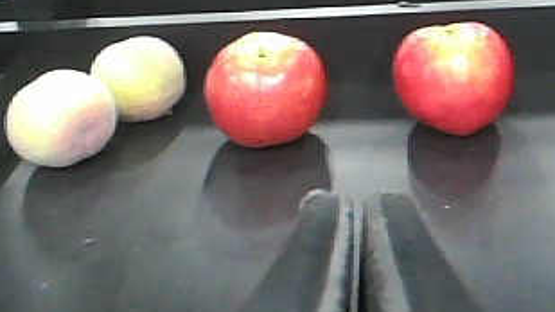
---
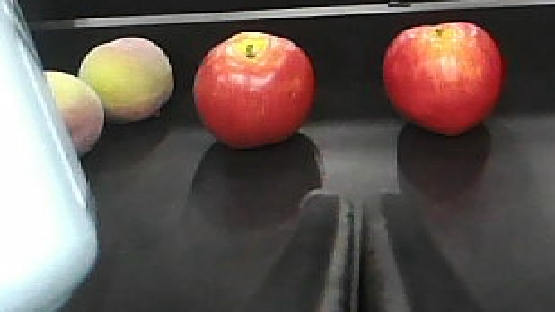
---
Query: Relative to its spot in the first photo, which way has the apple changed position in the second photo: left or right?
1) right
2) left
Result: 1)
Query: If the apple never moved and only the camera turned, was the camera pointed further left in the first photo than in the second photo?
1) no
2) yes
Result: 1)
